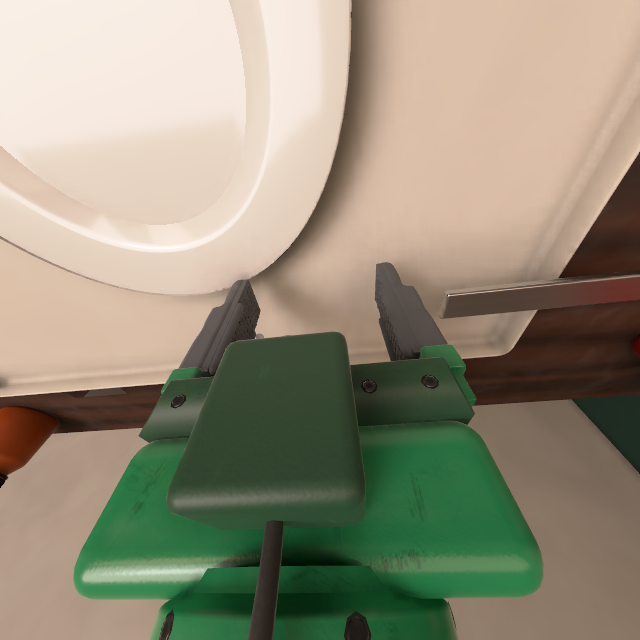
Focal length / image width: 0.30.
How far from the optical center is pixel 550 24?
9.6 centimetres

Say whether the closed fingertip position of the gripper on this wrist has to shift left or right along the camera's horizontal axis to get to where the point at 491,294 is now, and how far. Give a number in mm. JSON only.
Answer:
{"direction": "right", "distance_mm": 105}

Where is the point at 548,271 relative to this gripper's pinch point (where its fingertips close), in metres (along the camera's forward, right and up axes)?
(0.004, 0.167, 0.013)

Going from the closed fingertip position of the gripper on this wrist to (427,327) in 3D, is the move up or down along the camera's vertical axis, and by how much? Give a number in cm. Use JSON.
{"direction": "down", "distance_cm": 2.5}

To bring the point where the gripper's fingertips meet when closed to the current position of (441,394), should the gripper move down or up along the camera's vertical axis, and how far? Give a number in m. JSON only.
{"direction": "down", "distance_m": 0.043}

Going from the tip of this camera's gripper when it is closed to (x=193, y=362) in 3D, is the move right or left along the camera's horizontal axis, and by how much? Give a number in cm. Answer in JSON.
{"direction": "left", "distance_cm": 5.1}

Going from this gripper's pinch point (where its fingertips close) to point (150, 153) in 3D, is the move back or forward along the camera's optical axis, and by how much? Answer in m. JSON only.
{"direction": "back", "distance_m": 0.037}

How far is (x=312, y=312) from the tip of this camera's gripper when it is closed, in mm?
46

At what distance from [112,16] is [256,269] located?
11.5 cm

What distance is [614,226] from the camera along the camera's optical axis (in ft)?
0.509

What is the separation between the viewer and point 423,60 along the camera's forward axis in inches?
4.05

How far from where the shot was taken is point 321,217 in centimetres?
14.7

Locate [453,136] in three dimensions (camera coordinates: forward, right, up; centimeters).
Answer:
(12.1, 7.2, 9.8)

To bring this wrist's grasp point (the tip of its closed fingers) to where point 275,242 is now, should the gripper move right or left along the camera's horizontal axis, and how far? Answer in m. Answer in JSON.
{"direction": "left", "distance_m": 0.023}

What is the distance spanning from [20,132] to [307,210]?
14.9cm

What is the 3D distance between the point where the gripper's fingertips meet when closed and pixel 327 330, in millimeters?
67

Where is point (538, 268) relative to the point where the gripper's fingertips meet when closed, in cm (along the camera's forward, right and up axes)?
(1.1, 16.7, 1.7)

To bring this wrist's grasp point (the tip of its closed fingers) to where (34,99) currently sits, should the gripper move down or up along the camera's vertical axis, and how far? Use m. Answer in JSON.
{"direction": "up", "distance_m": 0.082}

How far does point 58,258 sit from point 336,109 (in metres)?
0.190

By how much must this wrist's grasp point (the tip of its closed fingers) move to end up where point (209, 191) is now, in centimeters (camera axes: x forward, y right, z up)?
(-2.5, -6.0, 5.4)
